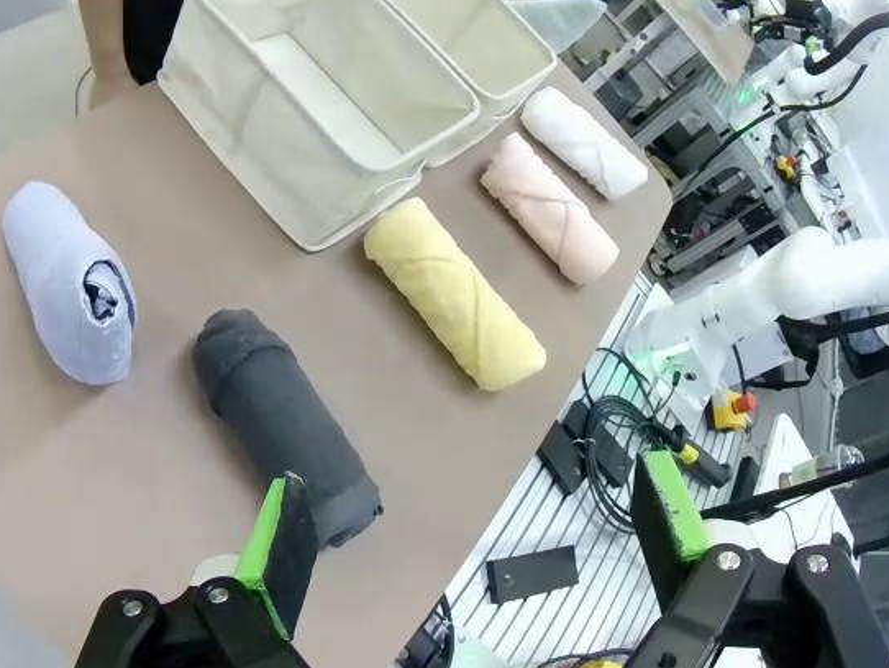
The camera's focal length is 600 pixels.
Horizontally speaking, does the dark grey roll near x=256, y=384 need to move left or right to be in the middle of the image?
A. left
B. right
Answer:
B. right
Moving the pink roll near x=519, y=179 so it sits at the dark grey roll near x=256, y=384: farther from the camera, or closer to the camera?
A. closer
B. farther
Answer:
A. closer
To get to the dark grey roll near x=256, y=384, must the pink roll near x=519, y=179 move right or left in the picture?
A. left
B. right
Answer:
A. left
